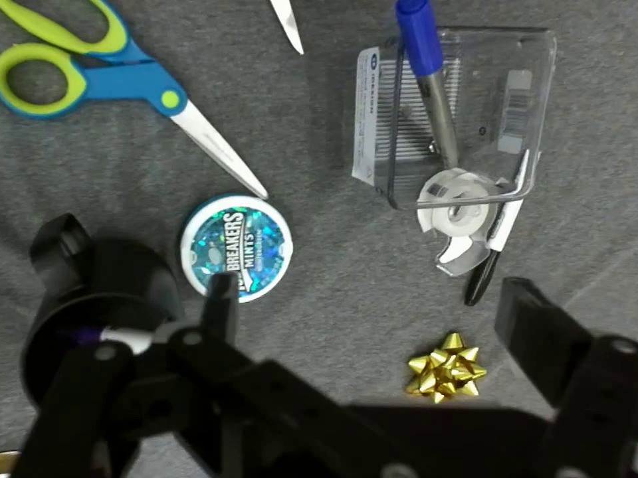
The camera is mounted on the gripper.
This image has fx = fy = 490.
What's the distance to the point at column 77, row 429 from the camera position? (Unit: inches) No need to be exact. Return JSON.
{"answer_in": 3}
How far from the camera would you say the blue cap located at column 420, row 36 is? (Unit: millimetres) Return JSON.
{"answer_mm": 248}
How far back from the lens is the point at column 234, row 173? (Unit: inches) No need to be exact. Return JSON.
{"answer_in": 13}
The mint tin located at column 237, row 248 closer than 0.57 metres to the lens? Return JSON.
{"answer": true}
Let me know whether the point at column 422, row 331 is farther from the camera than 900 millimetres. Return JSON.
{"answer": false}
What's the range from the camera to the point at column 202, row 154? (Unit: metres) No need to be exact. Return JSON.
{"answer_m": 0.32}
